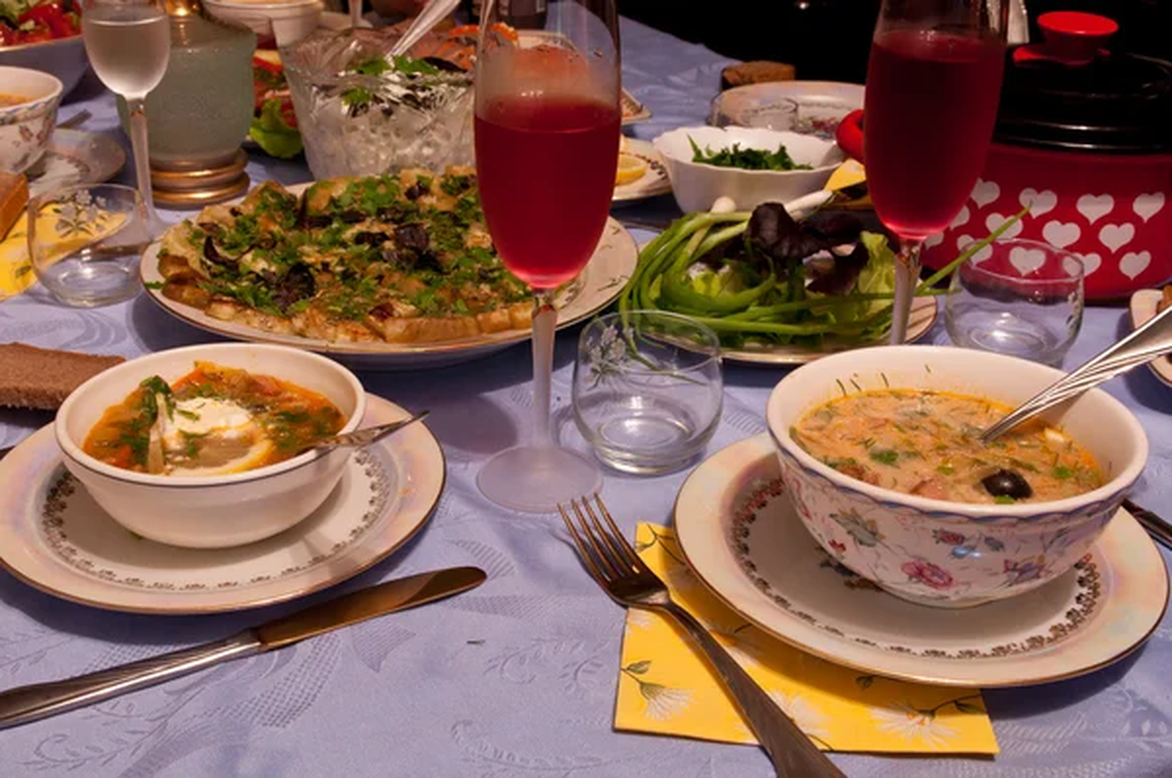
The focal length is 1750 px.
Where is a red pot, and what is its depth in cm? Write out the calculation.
Pixel: (1073, 165)
Endpoints: (842, 122), (1171, 188)
Size in the image = √((1171 − 842)² + (188 − 122)²) = 336 px
True size ≈ 18.6 cm
Distance = focal length × true size / size in the image = 1750 × 18.6 / 336 = 96.9 cm
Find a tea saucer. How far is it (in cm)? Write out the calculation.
Pixel: (895, 628)
Endpoints: (680, 542), (1141, 644)
Size in the image = √((1141 − 680)² + (644 − 542)²) = 472 px
True size ≈ 19.8 cm
Distance = focal length × true size / size in the image = 1750 × 19.8 / 472 = 73.4 cm
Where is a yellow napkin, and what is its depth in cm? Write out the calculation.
Pixel: (784, 673)
Endpoints: (624, 638), (995, 747)
Size in the image = √((995 − 624)² + (747 − 638)²) = 387 px
True size ≈ 15.6 cm
Distance = focal length × true size / size in the image = 1750 × 15.6 / 387 = 70.5 cm
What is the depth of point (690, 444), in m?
0.856
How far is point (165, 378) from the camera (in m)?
0.815
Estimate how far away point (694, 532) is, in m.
0.766
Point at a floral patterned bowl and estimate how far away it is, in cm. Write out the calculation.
Pixel: (942, 526)
Endpoints: (778, 452), (1118, 503)
Size in the image = √((1118 − 778)² + (503 − 452)²) = 344 px
True size ≈ 13.9 cm
Distance = focal length × true size / size in the image = 1750 × 13.9 / 344 = 70.7 cm
